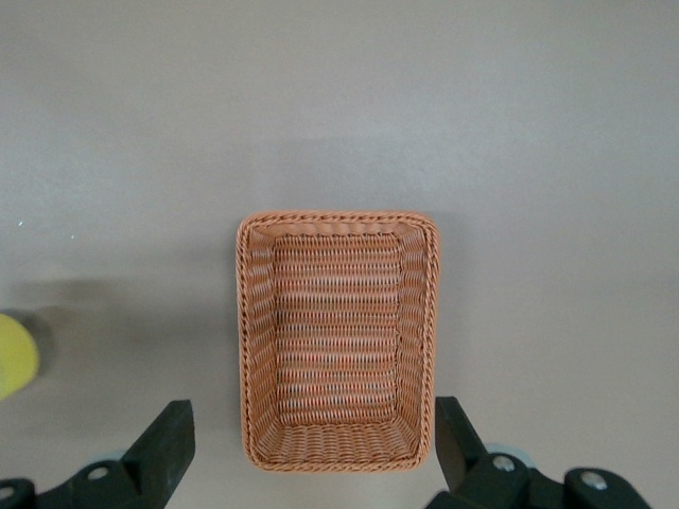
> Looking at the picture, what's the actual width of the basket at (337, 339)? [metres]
0.245 m
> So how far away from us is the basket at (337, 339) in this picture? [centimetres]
56.9 cm
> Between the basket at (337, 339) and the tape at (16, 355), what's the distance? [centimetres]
41.3 cm
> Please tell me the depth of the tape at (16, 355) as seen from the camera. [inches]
20.4 in
